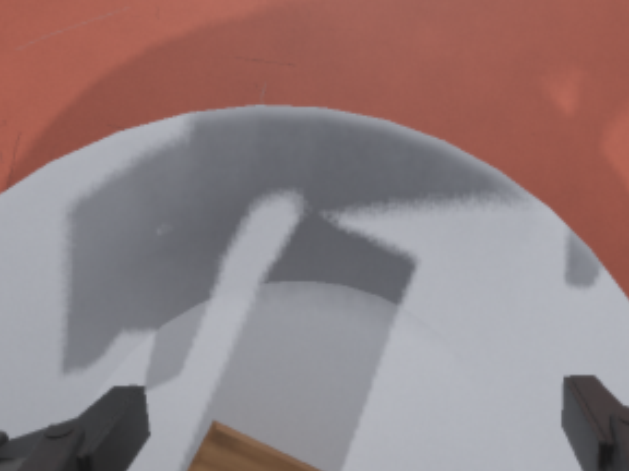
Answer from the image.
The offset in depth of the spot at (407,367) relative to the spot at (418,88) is -3 cm.
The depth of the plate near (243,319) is 17 cm.
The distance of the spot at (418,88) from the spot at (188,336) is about 10 cm.
